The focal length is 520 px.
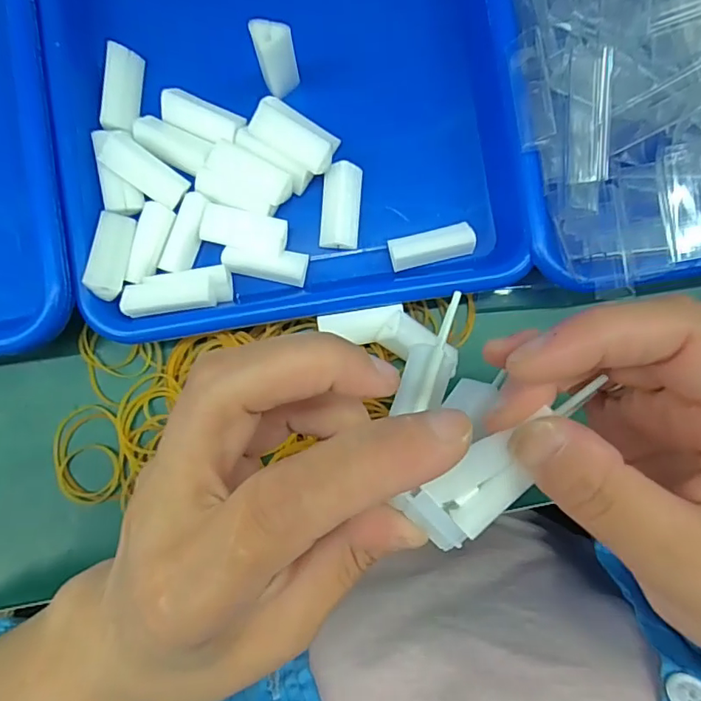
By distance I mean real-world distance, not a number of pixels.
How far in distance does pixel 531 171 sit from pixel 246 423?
0.214 meters

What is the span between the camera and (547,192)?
26.6cm

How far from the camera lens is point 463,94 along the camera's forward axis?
29.8 centimetres

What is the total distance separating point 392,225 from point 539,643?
213mm

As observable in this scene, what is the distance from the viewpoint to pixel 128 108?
292mm

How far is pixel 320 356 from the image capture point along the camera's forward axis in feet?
0.402

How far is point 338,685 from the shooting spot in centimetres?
19.1

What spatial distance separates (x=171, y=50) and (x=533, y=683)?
366 millimetres

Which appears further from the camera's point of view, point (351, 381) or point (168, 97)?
point (168, 97)

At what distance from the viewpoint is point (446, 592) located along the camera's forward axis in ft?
0.825

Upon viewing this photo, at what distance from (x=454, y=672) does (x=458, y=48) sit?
0.315 meters

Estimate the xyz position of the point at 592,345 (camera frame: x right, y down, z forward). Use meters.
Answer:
(0.058, -0.001, 0.123)

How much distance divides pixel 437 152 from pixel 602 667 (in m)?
0.265

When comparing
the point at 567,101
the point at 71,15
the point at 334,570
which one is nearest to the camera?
the point at 334,570

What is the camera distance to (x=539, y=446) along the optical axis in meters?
0.140

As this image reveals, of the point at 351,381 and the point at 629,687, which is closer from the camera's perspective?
the point at 351,381

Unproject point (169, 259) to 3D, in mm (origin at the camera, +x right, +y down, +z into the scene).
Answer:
(-100, -50, 285)

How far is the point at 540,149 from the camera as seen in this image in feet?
0.865

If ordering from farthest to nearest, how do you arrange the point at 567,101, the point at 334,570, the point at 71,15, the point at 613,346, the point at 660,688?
the point at 71,15 > the point at 567,101 > the point at 660,688 > the point at 334,570 > the point at 613,346

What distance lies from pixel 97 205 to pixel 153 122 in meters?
0.057

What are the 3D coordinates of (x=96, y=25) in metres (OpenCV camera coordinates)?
(-0.143, -0.183, 0.289)

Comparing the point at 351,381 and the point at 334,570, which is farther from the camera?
the point at 334,570

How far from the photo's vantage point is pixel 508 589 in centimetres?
25.2
